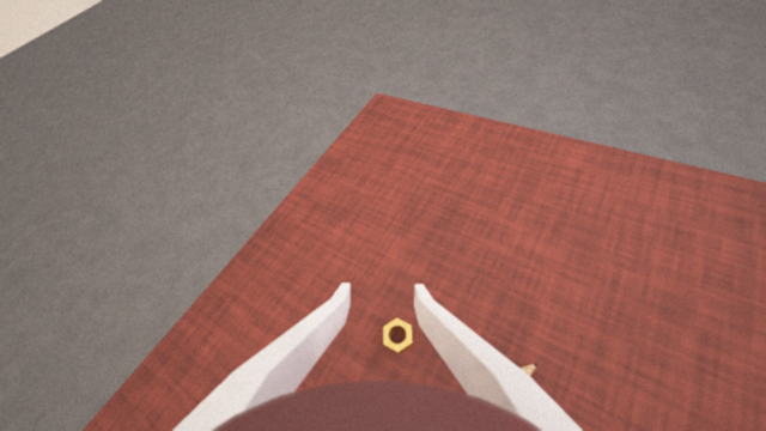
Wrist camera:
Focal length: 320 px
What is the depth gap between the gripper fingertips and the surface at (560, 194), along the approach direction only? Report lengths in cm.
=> 11.4 cm
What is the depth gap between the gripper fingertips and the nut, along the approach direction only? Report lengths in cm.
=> 5.5 cm
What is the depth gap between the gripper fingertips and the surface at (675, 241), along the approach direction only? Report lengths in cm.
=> 7.4 cm
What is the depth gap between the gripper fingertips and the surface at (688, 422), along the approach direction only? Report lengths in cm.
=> 1.0 cm
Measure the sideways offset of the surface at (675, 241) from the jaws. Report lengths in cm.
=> Right: 20.8 cm
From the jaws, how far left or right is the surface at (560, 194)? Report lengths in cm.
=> Right: 14.7 cm
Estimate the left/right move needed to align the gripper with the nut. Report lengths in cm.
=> Right: 0.4 cm
